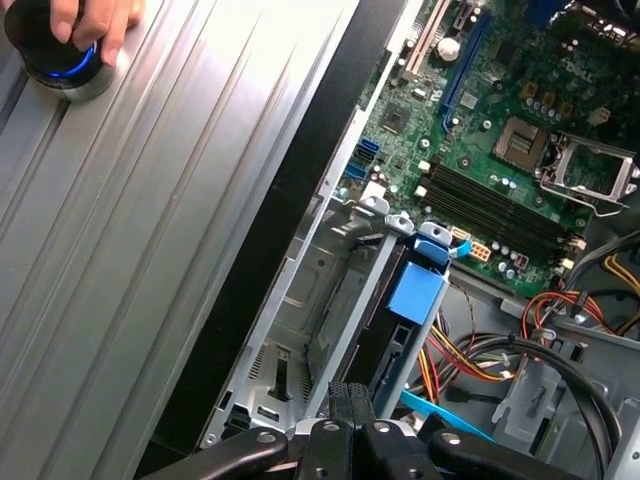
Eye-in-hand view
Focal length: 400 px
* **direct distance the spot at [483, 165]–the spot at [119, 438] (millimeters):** 395
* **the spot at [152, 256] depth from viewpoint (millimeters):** 342
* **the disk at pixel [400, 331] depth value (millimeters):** 200
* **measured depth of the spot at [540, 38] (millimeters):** 346
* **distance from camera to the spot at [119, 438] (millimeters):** 339
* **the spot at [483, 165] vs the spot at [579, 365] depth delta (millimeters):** 52
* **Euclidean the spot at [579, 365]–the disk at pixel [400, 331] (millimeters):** 182
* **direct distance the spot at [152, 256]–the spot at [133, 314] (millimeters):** 53
